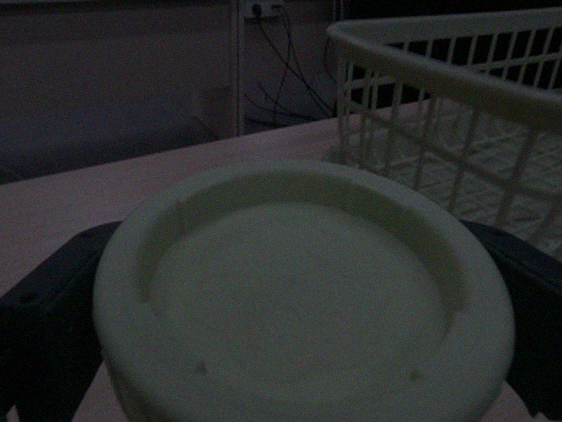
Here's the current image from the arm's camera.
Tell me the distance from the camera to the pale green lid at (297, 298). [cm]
8.0 centimeters.
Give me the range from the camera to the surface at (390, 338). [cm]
7.4 centimeters.
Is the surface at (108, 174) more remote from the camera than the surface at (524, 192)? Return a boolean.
True
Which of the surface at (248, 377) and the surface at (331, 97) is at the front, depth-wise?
The surface at (248, 377).
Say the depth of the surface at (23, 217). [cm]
32.3 centimeters.
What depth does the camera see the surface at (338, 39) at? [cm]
25.9 centimeters.
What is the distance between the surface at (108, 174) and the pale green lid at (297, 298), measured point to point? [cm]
36.6 centimeters.
